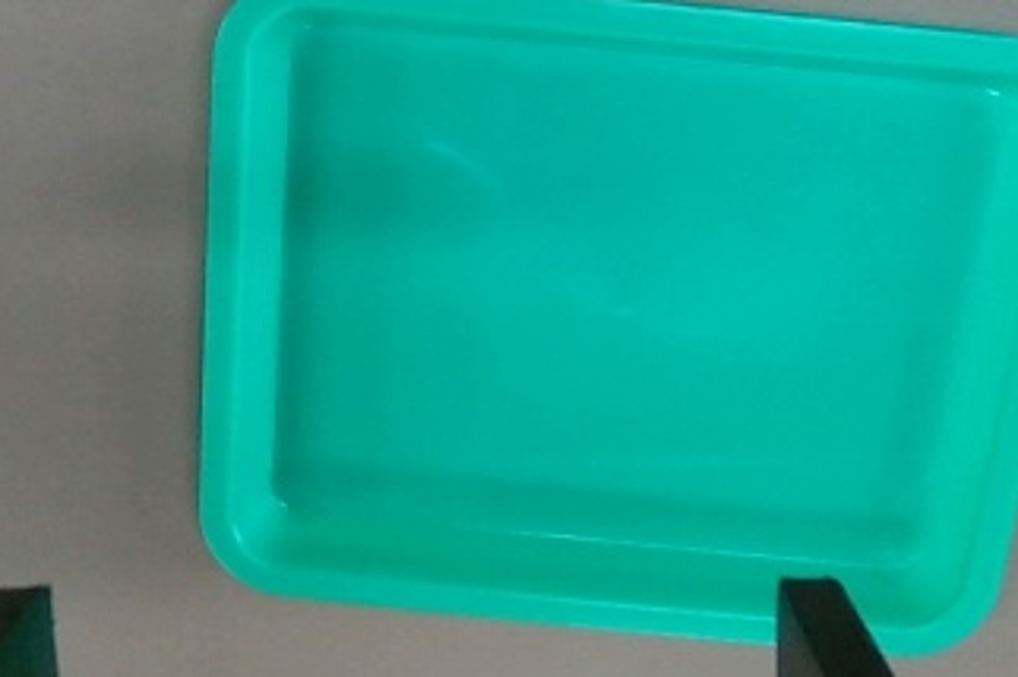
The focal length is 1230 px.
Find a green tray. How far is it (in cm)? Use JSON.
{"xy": [621, 311], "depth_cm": 50.5}
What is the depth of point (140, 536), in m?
0.54
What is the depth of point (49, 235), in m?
0.50
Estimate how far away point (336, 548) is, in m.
0.52
